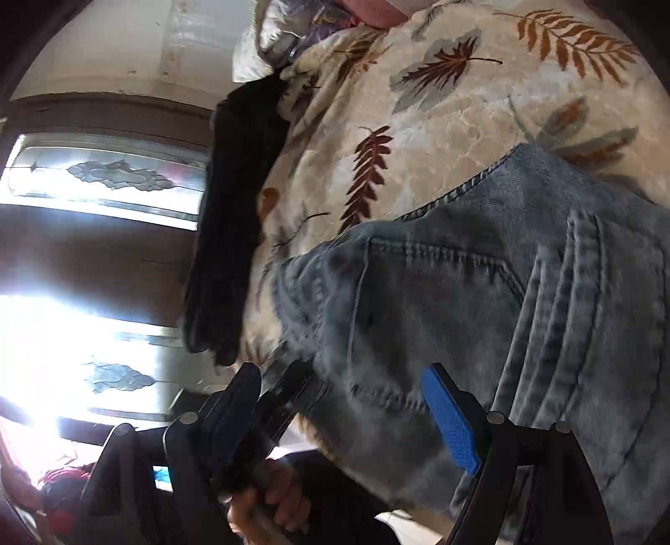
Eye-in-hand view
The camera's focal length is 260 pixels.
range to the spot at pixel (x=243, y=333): 47.6 cm
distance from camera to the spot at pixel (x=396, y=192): 22.3 cm
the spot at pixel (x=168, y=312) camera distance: 87.6 cm
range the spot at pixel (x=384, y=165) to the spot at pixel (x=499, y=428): 24.9 cm
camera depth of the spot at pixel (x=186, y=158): 86.2 cm
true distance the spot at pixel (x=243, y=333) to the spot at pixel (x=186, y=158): 91.3 cm
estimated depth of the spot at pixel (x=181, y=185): 87.6 cm
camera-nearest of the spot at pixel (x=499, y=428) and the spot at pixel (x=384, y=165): The spot at pixel (x=499, y=428)
